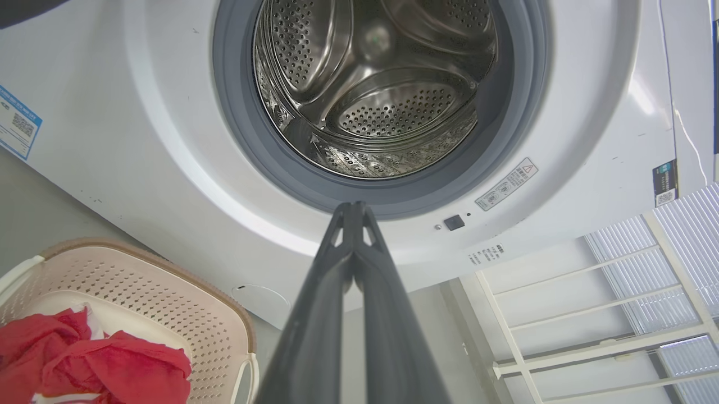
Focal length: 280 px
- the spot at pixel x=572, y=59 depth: 25.1 cm
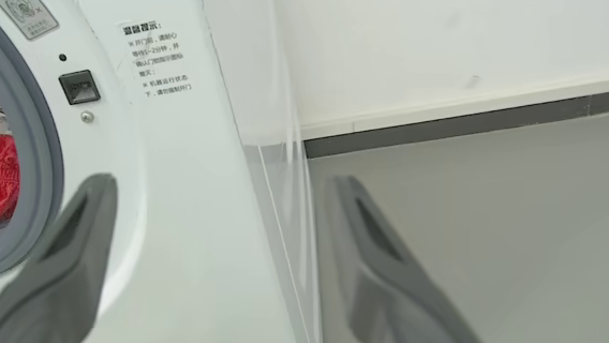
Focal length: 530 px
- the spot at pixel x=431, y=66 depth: 95.8 cm
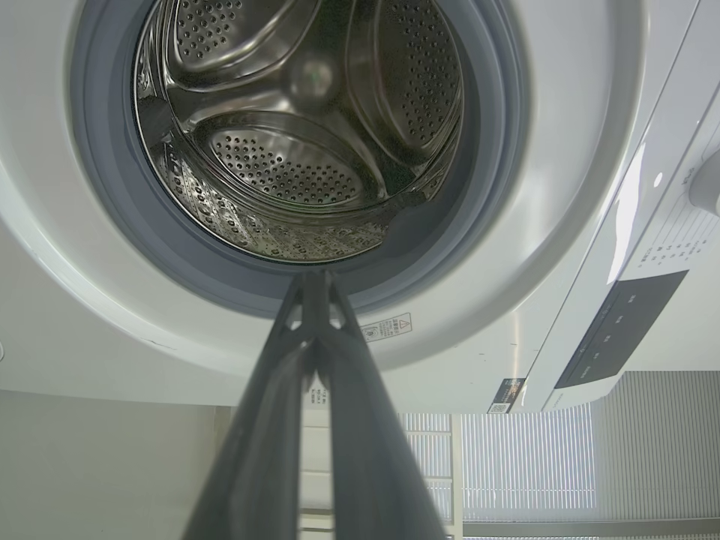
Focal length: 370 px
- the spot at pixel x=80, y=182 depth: 28.7 cm
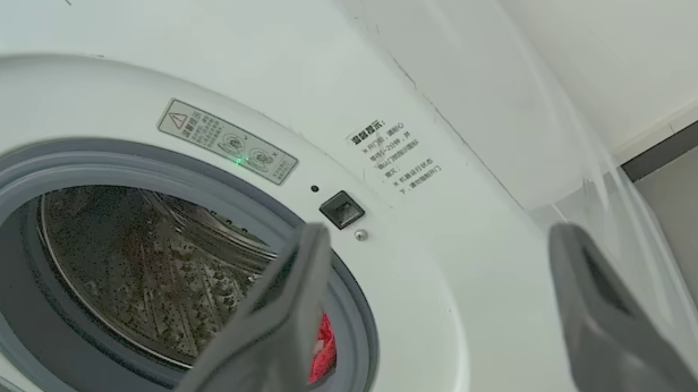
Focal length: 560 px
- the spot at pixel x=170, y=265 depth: 80.9 cm
